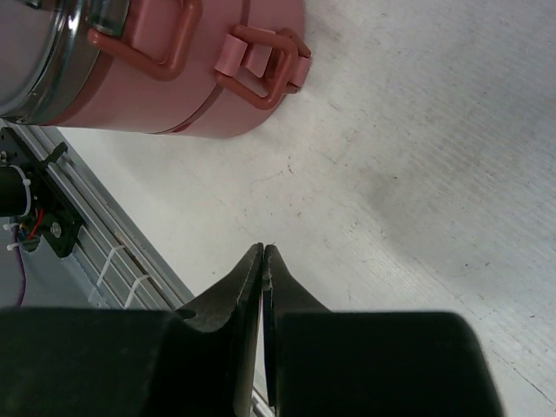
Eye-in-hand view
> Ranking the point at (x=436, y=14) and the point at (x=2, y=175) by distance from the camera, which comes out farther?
the point at (x=2, y=175)
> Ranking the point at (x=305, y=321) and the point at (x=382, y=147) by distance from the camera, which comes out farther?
the point at (x=382, y=147)
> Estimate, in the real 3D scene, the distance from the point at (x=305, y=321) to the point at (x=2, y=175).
493 mm
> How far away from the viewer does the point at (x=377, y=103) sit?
210 mm
